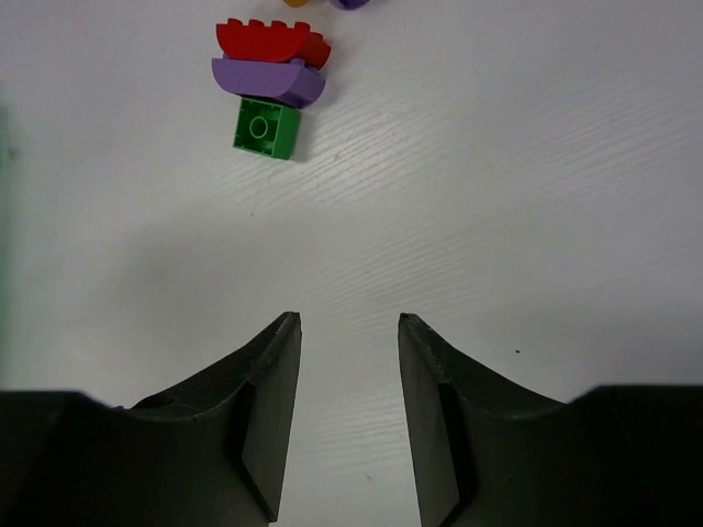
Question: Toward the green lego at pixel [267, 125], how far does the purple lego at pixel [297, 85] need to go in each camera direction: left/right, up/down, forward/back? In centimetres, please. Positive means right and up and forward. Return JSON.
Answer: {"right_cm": -2.0, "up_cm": -1.8, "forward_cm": 1.7}

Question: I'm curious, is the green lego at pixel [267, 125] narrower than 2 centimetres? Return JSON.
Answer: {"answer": false}

